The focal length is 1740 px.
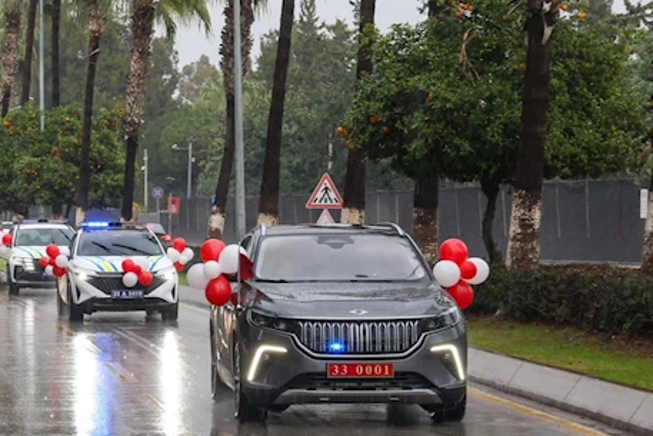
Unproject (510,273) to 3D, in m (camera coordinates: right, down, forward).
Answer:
(2.76, 0.83, 26.18)

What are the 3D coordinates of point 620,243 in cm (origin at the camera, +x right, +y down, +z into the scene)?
(818, 72, 4872)

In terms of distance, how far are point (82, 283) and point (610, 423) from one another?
16849mm

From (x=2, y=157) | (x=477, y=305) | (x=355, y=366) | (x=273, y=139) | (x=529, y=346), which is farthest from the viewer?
(x=2, y=157)

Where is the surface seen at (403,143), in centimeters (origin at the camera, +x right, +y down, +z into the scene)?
(144, -139, 3257)

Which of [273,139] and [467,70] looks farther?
[273,139]

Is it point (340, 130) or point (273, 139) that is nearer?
point (340, 130)

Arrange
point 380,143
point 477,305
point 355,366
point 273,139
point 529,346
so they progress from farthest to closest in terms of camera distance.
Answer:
1. point 273,139
2. point 380,143
3. point 477,305
4. point 529,346
5. point 355,366

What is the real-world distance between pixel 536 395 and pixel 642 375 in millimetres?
1177

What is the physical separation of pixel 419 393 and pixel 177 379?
579cm

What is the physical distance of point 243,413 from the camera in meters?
15.2

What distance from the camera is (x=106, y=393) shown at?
18.3 metres

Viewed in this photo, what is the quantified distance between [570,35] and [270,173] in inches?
491

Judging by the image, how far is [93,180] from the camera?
247ft

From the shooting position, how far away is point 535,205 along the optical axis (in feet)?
86.6

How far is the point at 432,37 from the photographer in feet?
106

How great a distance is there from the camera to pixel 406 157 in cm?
3248

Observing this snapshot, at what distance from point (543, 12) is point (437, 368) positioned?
40.4 ft

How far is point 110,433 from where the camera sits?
1469 centimetres

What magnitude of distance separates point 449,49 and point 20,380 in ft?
46.5

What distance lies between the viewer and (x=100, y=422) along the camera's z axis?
15.6 meters

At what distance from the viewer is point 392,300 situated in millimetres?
15187
